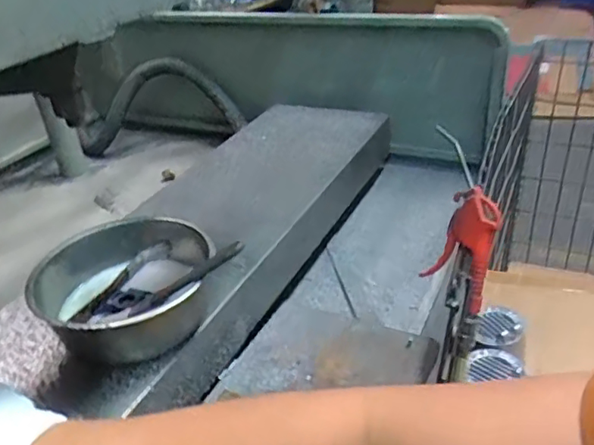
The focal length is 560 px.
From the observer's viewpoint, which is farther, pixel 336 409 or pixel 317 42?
pixel 317 42

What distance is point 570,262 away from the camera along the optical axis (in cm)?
147.5

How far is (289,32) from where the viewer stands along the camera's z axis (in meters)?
1.014

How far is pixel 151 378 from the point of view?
1.844 ft

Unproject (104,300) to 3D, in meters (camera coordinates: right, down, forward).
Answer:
(-0.210, 0.086, 0.615)

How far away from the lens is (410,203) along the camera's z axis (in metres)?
0.987

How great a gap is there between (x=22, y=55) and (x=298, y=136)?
2.389 feet

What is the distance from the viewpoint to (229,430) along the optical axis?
338mm

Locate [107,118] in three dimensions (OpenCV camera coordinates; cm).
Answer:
(-44.8, -24.6, 132.9)

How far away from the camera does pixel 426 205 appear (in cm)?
96.8

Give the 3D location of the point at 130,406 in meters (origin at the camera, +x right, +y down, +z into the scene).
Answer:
(-0.157, 0.173, 0.532)

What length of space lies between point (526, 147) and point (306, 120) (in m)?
0.581

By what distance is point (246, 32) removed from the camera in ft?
3.620

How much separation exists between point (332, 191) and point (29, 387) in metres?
0.676

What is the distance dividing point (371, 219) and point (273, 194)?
0.568 ft

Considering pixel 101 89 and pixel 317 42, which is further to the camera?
pixel 101 89

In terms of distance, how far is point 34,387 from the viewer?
0.560 meters

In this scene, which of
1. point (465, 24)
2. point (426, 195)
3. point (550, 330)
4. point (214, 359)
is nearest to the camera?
point (214, 359)

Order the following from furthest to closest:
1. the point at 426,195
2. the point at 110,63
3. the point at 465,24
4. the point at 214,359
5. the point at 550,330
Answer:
the point at 110,63 > the point at 550,330 > the point at 426,195 > the point at 465,24 > the point at 214,359

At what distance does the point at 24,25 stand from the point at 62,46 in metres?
0.025

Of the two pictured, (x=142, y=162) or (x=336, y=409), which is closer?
(x=336, y=409)

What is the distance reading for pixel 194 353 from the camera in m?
0.617

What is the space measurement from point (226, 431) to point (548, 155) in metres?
1.200
